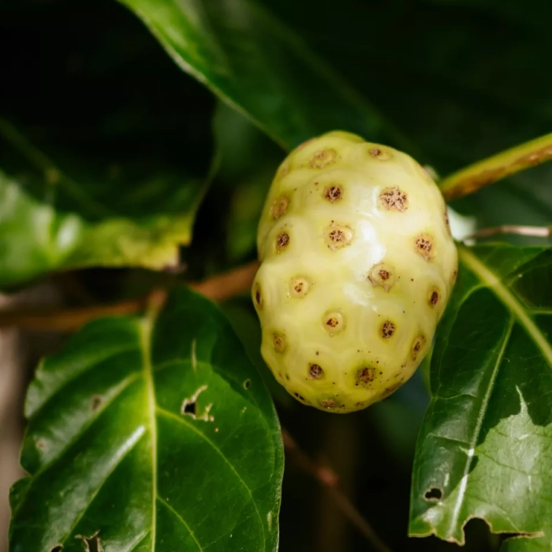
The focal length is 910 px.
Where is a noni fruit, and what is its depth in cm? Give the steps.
Location: (351, 270)
Edges: (338, 410), (362, 139)
Span in pixels = √((362 − 338)² + (410 − 139)²) = 272 px
Real span ≈ 6.2 cm
Distance from the camera = focal length × real span / span in pixels = 910 × 6.2 / 272 = 20.7 cm
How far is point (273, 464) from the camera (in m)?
0.223
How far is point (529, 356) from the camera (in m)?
0.229
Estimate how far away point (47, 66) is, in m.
0.337
